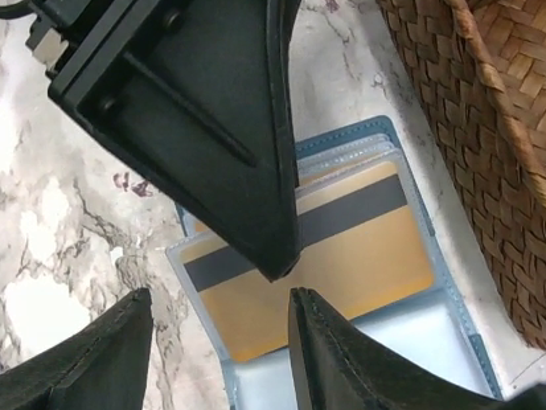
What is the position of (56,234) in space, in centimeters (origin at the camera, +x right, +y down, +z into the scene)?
(-10.6, 1.5, 24.7)

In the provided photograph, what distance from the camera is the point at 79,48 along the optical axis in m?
0.14

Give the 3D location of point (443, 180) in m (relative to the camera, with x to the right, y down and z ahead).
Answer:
(0.073, -0.010, 0.228)

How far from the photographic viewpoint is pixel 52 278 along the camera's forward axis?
24.2 cm

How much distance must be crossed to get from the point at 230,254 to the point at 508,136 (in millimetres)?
97

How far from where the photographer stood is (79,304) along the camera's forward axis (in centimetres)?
23.7

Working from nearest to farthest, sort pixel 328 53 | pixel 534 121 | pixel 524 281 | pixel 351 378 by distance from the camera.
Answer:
pixel 351 378 → pixel 524 281 → pixel 534 121 → pixel 328 53

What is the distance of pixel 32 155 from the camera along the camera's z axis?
259 millimetres

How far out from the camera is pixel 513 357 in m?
0.21

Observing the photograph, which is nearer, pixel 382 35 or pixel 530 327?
pixel 530 327

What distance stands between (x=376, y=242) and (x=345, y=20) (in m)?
0.12

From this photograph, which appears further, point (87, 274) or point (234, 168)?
point (87, 274)

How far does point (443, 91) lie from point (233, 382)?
13.7 cm

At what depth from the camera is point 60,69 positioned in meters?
0.14

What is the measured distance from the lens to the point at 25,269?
0.804 feet

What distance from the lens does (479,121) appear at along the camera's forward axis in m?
0.17

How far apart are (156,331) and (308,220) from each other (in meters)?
0.09

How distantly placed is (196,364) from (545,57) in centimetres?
20.2

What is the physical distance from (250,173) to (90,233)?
124 mm

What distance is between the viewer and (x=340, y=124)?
0.787 ft

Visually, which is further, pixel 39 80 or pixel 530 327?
pixel 39 80

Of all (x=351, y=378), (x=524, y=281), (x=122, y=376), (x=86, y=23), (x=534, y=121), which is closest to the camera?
(x=351, y=378)

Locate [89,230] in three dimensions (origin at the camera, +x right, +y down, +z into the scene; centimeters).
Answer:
(-8.9, 1.3, 24.5)
